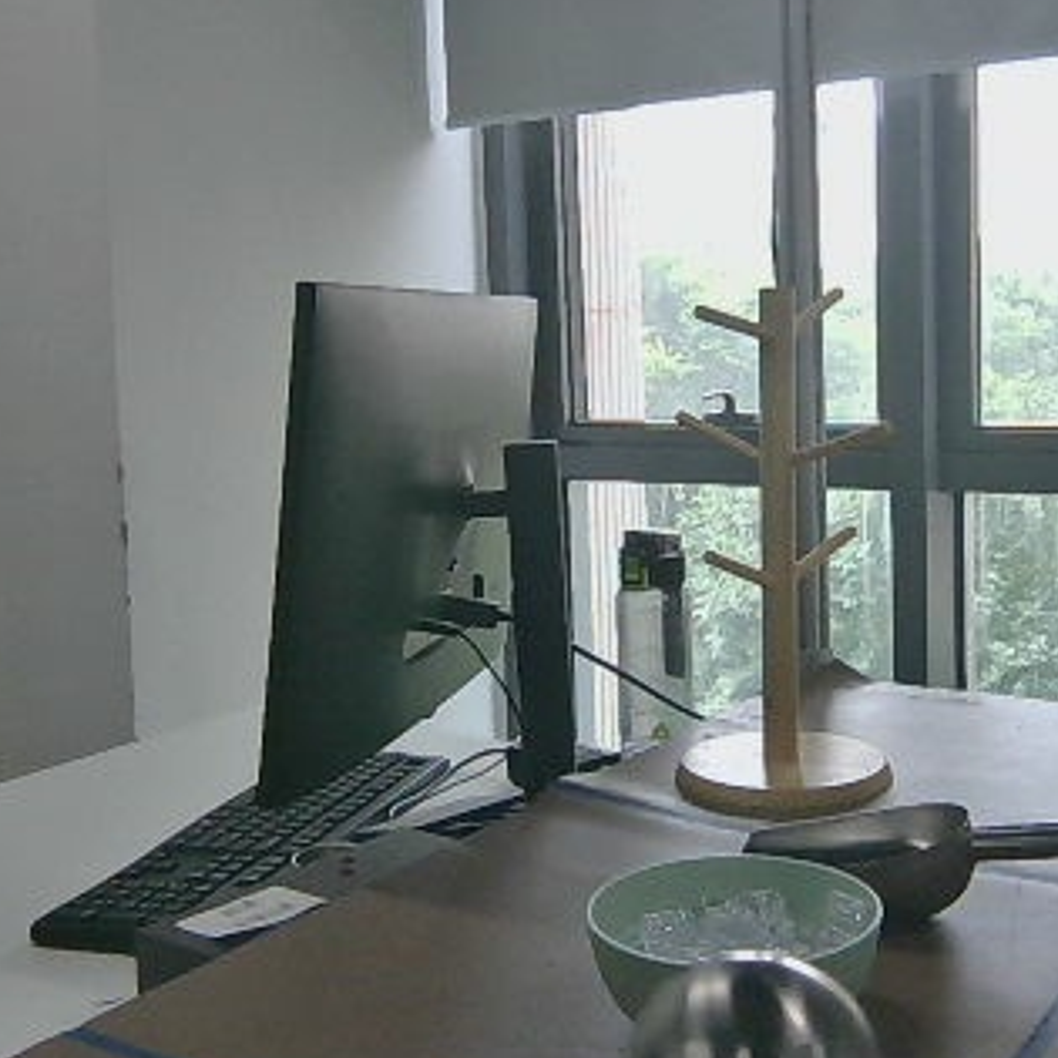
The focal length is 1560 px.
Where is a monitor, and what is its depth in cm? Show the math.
Pixel: (418, 492)
Endpoints: (419, 721), (450, 292)
Apparent size = √((450 - 419)² + (721 - 292)²) = 430 px
Actual size ≈ 31.5 cm
Depth = focal length × actual size / apparent size = 1560 × 31.5 / 430 = 114.3 cm
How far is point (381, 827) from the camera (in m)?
1.231
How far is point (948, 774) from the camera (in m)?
1.097
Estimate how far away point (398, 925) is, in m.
0.847
